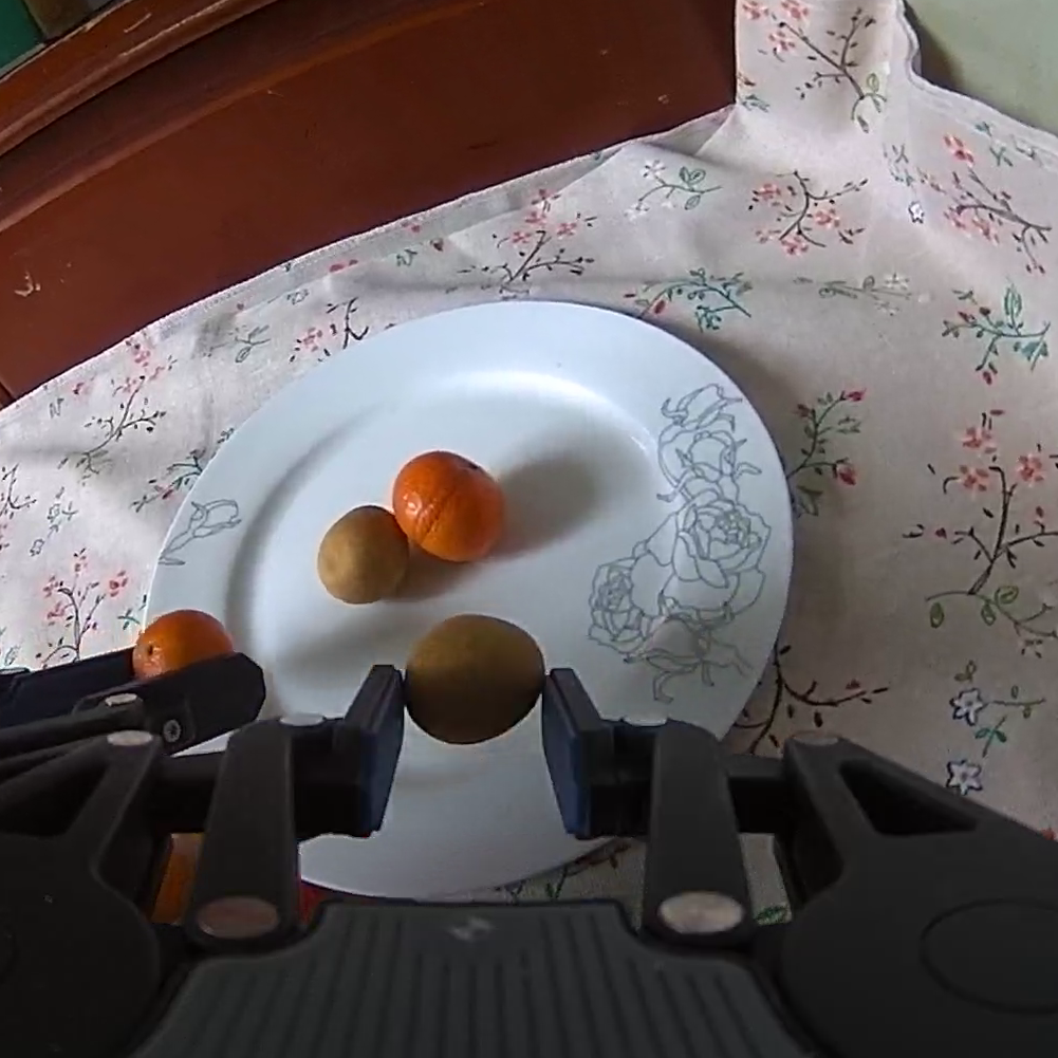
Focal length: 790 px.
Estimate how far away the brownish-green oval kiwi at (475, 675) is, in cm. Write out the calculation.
Real size ≈ 2.3 cm
Opposite edges: (475, 615), (475, 743)
Size in pixels = 743 - 615 = 128 px
Distance = focal length · real size / size in pixels = 790 · 2.3 / 128 = 14.2 cm
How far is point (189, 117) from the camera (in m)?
0.291
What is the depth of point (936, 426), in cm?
20.9
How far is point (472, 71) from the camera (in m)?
0.296
